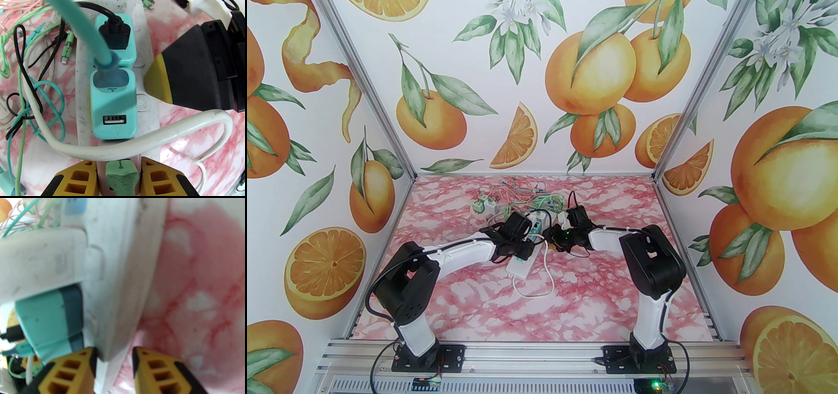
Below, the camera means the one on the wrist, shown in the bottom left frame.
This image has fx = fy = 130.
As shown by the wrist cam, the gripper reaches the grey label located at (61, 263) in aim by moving up.
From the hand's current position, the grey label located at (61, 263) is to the left.
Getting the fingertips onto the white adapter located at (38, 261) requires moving 1.5 in left, 2.9 in up and 0.3 in back.
